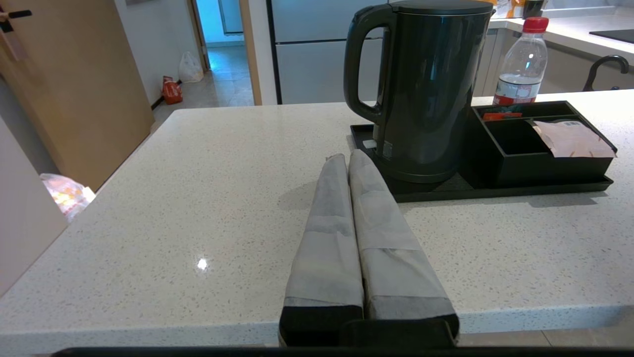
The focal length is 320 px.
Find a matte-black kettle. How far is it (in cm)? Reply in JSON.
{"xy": [434, 29], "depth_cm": 38.9}
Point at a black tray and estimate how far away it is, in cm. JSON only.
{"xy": [463, 186], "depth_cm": 50.1}
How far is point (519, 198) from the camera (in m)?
0.47
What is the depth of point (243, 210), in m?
0.47
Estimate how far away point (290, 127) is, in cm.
70.0
